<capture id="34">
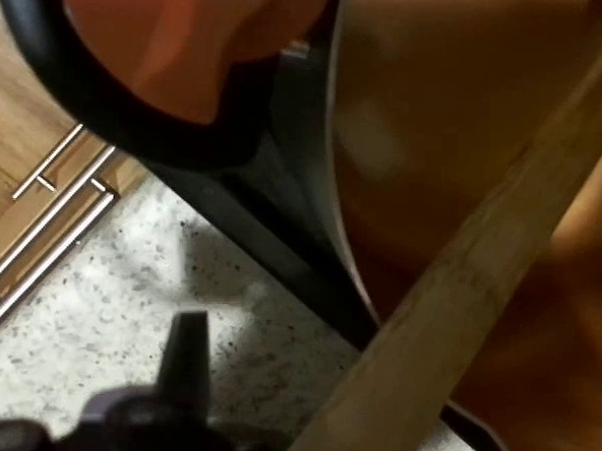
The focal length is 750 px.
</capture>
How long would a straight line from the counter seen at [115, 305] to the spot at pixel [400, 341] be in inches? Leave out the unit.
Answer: 8.9
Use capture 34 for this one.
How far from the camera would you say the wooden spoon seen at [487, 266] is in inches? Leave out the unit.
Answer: 7.8
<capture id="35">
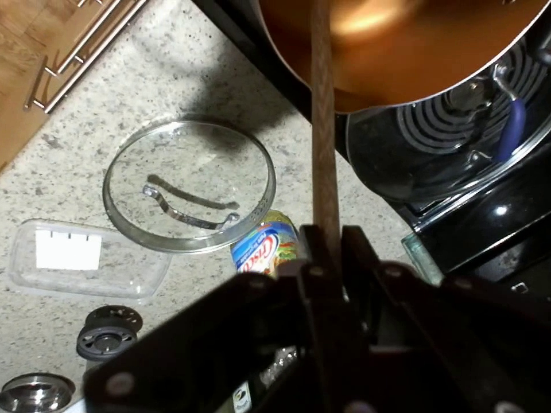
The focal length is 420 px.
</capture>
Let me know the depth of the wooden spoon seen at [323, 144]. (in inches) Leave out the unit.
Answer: 6.7
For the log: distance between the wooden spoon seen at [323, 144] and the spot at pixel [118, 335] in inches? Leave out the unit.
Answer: 24.5
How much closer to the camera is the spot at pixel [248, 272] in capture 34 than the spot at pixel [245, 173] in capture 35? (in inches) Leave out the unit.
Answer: 7.9
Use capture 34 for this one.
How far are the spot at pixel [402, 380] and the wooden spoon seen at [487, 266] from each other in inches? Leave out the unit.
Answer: 1.7
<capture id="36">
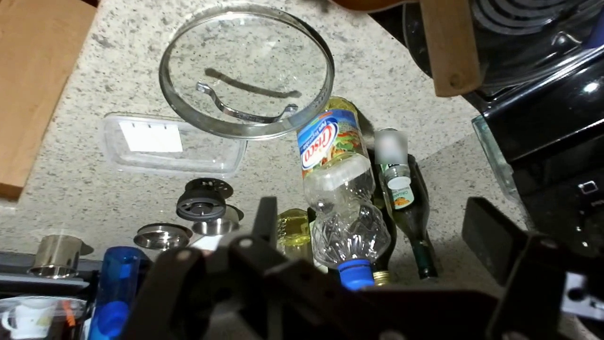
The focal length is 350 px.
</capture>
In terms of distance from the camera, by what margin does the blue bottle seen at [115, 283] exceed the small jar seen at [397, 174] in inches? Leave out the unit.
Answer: 14.6
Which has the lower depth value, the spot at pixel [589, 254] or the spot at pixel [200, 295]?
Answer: spot at pixel [200, 295]
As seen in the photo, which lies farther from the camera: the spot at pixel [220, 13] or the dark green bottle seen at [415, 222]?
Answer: dark green bottle seen at [415, 222]
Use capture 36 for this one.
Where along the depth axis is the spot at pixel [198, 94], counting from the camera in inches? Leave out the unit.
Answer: 19.6
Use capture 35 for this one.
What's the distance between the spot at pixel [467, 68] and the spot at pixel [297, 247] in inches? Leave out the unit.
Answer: 13.0
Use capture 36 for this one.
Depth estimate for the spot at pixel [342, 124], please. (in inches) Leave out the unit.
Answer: 19.7
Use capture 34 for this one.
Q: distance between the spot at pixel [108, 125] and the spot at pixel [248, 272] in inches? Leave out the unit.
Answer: 9.5
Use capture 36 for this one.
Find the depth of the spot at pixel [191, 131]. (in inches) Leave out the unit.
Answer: 22.4
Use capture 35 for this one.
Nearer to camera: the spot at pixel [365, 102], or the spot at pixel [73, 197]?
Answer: spot at pixel [365, 102]
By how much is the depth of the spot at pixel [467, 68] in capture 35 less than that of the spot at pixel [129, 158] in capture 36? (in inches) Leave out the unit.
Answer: 10.9
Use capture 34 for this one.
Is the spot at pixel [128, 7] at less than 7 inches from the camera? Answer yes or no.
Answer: Yes
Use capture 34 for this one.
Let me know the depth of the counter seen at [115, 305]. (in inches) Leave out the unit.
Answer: 14.6
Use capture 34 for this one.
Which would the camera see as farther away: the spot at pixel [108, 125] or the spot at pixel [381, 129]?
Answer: spot at pixel [381, 129]
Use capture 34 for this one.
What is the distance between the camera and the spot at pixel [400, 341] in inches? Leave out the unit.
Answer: 7.0
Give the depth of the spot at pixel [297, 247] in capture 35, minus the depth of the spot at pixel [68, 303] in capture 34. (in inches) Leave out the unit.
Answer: 9.1
